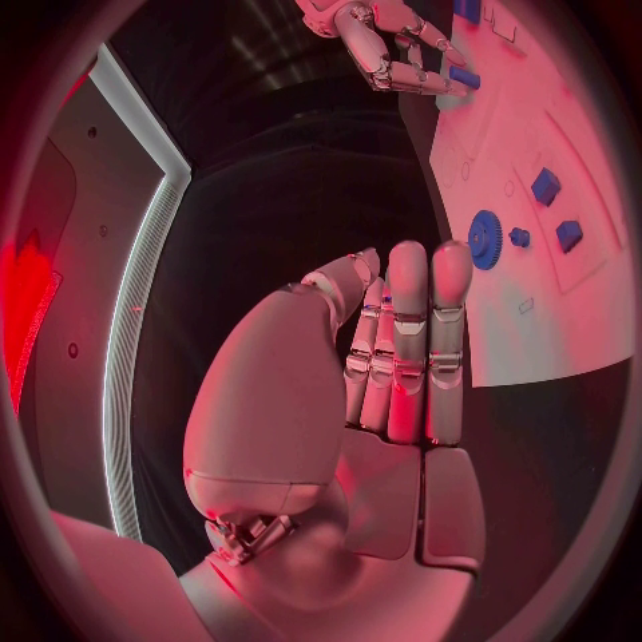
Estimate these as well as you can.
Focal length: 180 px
Input: Distance of point 341,189 from the lens?
Output: 67.1 centimetres
Input: I need to know which of point 169,320 and point 387,209 is farther from the camera.
Output: point 169,320
Input: between point 324,195 and point 272,178 which is further from camera
Output: point 272,178
Input: distance camera point 194,352
Output: 70.9 centimetres
Input: please estimate depth for point 328,147
Output: 75.7 centimetres
Input: Distance from point 324,195 to point 169,320?
Output: 98.1 centimetres
Input: What's the straight distance from point 341,189 over to point 328,147?
Output: 28.5 centimetres
